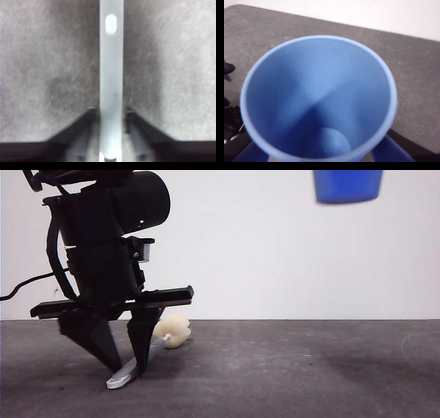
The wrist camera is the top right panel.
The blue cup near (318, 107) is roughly 0.071 m across.
